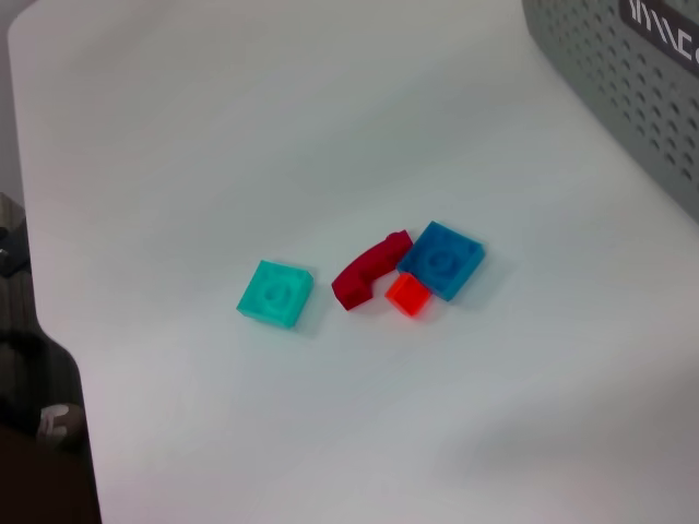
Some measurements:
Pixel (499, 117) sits 374 millimeters from the camera.
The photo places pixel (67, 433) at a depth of 1337 millimeters.
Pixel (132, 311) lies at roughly 407 millimeters from the camera.
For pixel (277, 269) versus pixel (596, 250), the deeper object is pixel (277, 269).
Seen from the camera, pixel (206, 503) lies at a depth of 324 millimeters.
